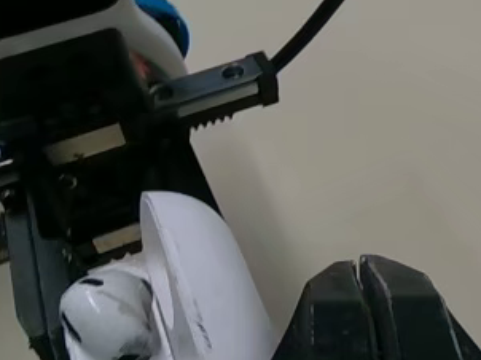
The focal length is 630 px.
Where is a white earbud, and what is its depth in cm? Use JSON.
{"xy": [107, 306], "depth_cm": 10.3}
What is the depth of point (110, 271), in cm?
11.9
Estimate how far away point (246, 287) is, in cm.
9.7
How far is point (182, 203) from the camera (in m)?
0.114
